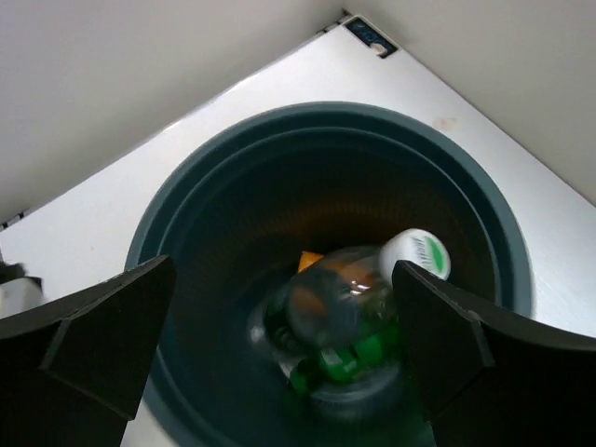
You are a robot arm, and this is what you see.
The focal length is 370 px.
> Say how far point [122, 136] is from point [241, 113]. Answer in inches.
8 in.
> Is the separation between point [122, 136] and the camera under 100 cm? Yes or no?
Yes.
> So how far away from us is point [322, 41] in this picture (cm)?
62 cm.
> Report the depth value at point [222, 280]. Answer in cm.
34 cm.
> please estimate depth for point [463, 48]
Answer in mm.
475 mm.
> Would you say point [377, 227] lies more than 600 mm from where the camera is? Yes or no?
No.
